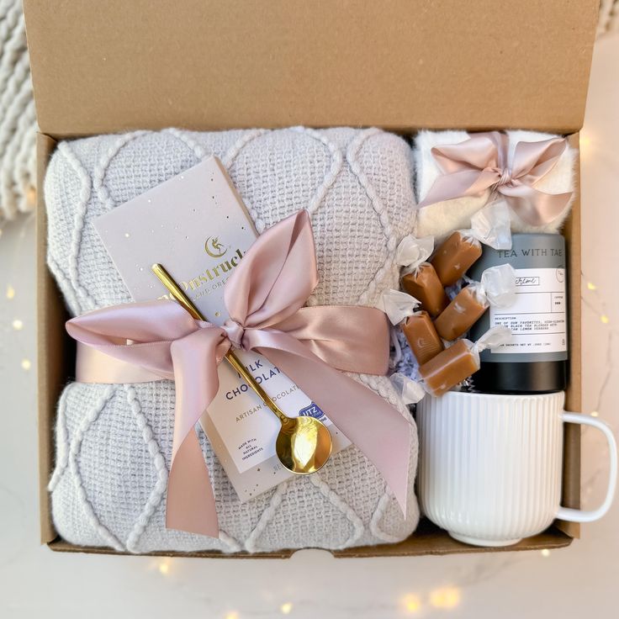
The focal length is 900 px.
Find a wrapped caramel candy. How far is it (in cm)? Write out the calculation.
Location: (459, 361)
Edges: (424, 385), (508, 329)
Apparent size = √((508 − 424)² + (385 − 329)²) = 101 px
Real size ≈ 5.9 cm
Distance from the camera = focal length × real size / apparent size = 900 × 5.9 / 101 = 52.6 cm
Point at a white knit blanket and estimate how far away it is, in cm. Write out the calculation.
Location: (142, 415)
Edges: (176, 549), (267, 132)
Apparent size = √((267 − 176)² + (549 − 132)²) = 427 px
Real size ≈ 24.1 cm
Distance from the camera = focal length × real size / apparent size = 900 × 24.1 / 427 = 50.8 cm
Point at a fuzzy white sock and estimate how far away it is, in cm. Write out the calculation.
Location: (469, 204)
Edges: (415, 189), (572, 179)
Apparent size = √((572 − 415)² + (189 − 179)²) = 157 px
Real size ≈ 9.3 cm
Distance from the camera = focal length × real size / apparent size = 900 × 9.3 / 157 = 53.3 cm
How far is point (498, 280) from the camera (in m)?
0.518
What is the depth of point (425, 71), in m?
0.521
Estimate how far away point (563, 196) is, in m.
0.521
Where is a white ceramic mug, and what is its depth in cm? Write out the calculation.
Location: (498, 464)
Edges: (420, 459), (616, 474)
Apparent size = √((616 − 420)² + (474 − 459)²) = 197 px
Real size ≈ 11.5 cm
Distance from the camera = focal length × real size / apparent size = 900 × 11.5 / 197 = 52.5 cm
